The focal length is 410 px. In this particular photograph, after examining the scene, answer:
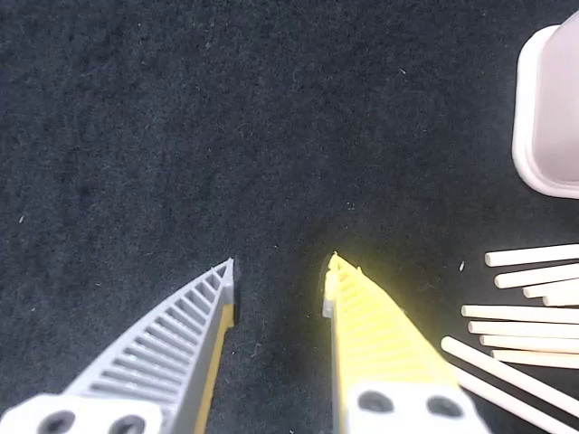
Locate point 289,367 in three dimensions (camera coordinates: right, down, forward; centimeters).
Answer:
(0.4, 6.1, 16.2)

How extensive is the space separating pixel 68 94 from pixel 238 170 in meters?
0.079

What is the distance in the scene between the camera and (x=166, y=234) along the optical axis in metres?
0.168

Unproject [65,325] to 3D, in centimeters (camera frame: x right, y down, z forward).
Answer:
(-8.5, 4.5, 16.4)

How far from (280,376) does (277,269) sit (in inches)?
1.62

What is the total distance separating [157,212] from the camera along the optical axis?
0.169 meters

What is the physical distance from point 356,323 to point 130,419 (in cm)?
5.9

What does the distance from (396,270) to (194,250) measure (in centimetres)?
8.2

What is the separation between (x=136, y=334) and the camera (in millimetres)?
90

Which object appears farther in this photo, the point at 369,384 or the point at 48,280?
the point at 48,280

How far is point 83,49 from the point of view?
0.582 feet

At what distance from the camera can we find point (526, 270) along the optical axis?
6.51 inches

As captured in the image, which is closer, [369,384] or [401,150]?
[369,384]

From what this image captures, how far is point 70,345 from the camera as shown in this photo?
0.534 ft

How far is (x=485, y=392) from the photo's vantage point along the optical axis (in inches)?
6.27

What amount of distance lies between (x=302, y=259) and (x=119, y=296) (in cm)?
7.5

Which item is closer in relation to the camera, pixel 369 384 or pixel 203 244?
pixel 369 384

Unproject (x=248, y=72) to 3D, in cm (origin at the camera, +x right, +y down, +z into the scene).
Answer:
(-1.3, -5.9, 17.6)

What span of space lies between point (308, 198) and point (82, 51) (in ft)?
0.379

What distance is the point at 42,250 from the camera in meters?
0.167

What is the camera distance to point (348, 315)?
109 mm
